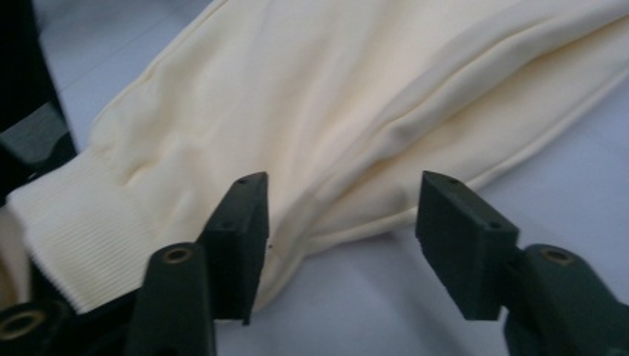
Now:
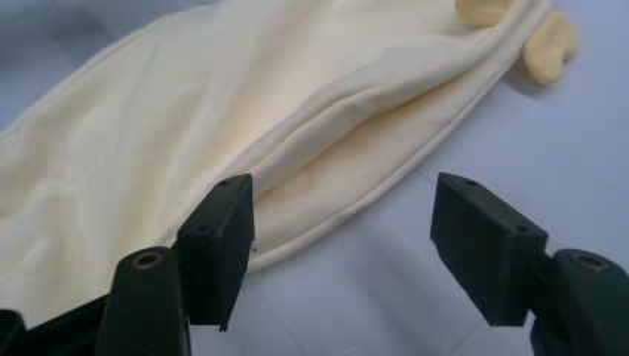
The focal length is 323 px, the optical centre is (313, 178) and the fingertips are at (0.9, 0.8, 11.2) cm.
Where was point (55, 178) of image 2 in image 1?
[185, 130]
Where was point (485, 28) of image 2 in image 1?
out of view
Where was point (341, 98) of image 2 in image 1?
[507, 36]
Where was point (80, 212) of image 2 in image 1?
[214, 165]
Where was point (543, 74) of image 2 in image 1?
out of view
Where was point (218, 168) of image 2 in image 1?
[352, 114]
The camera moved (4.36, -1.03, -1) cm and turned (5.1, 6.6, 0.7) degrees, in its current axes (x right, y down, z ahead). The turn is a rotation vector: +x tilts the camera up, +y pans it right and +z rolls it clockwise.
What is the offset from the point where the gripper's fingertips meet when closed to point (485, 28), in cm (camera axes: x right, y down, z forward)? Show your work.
In image 1: out of view, so can't triangulate
Estimated depth ≈ 16.2 cm
Right of the camera ≈ 8.8 cm
Down from the camera ≈ -7.6 cm
From the fingertips = (right, down, depth) - fingertips = (8.8, -7.6, 16.2) - (0.9, 0.8, 11.2) = (7.9, -8.4, 5.0) cm
Between the fingers? no
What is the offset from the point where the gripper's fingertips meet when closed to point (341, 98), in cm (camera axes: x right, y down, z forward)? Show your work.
In image 1: (507, 36)
Lens distortion: small
With the camera's turn undone = (507, 36) rotated by (-5.1, -6.6, -0.7) degrees = (453, 74)
Shift in x = 453 - 341 = 112 px
Pixels from centre = 453 - 313 = 140 px
Depth = (focal length × move right - pixels from centre × move ahead) / shift = (323 × 4.36 - 140 × (-1)) / 112 = (1408.28 - (-140)) / 112 = 1548.28 / 112 = 13.8 cm
Right of the camera = (x - centre x) × depth / focal length = (341 - 313) × 13.8 / 323 = 1.2 cm
Down from the camera = (y - centre y) × depth / focal length = (98 - 178) × 13.8 / 323 = -3.4 cm
From the fingertips = (right, down, depth) - fingertips = (1.2, -3.4, 13.8) - (0.9, 0.8, 11.2) = (0.3, -4.2, 2.6) cm
Between the fingers? no
